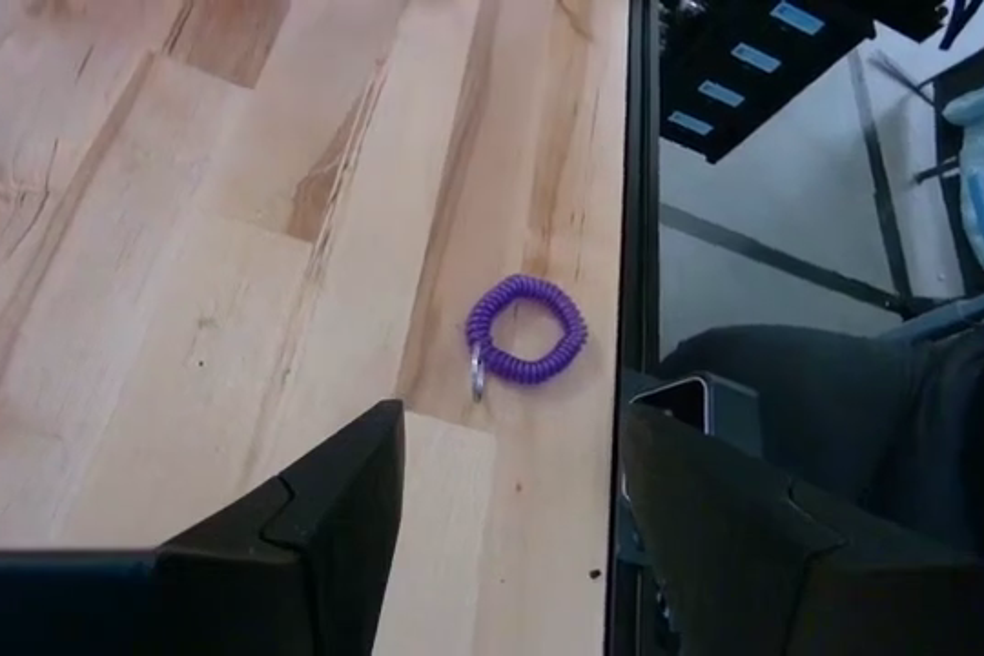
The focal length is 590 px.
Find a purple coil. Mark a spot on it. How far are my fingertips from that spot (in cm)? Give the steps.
Where the fingertips would meet: at (512, 436), depth ~ 11.0 cm
Purple coil: at (523, 372), depth ~ 23.6 cm
Forward = object depth - fingertip depth = 23.6 - 11.0 = 12.6 cm
Right of the fingertips ~ 1.6 cm
Down from the fingertips ~ -0.3 cm
Distance = sqrt(forward**2 + right**2 + down**2) = sqrt(12.6**2 + 1.6**2 + (-0.3)**2) = 12.7 cm
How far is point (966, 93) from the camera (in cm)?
206.0
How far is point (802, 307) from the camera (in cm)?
157.2
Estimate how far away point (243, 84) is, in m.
0.250
